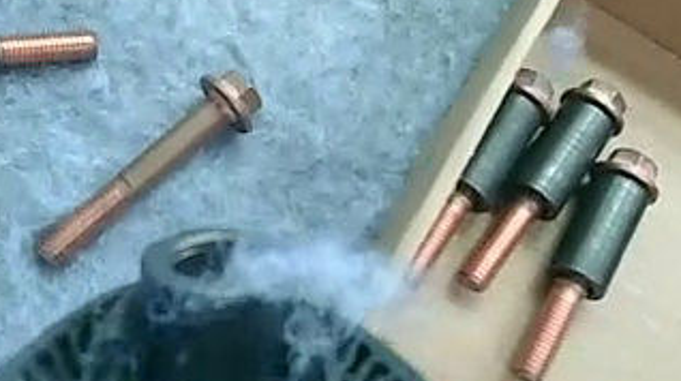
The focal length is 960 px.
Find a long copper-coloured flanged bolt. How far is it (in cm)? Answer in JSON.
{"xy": [232, 101], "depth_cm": 27.2}
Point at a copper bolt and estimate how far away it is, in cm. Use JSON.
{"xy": [547, 332], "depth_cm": 27.0}
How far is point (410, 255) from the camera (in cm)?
22.7
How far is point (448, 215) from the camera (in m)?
0.275
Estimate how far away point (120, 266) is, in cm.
26.8
